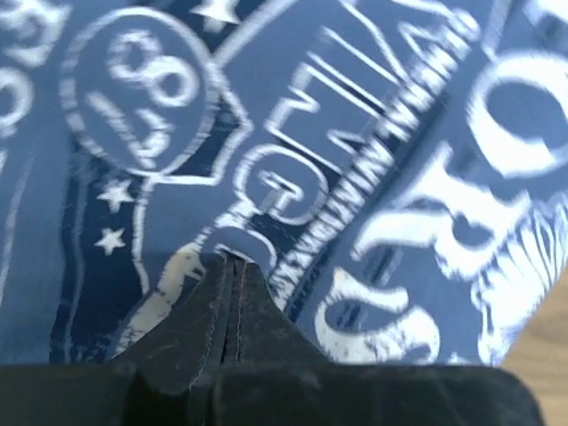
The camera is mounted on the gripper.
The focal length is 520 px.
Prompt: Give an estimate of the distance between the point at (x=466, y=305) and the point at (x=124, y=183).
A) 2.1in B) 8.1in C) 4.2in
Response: C) 4.2in

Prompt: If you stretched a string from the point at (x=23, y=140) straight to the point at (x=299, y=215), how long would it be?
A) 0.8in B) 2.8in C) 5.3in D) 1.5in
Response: B) 2.8in

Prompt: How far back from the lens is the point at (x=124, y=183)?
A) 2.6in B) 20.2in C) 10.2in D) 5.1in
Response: D) 5.1in

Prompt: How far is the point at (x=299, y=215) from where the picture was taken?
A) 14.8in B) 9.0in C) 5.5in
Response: C) 5.5in

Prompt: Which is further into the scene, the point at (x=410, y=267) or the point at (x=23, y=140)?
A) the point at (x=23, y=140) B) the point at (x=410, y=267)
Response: B) the point at (x=410, y=267)

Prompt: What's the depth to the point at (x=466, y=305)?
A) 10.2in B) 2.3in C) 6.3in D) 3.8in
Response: C) 6.3in

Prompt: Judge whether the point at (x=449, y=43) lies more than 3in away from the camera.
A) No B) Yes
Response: B) Yes

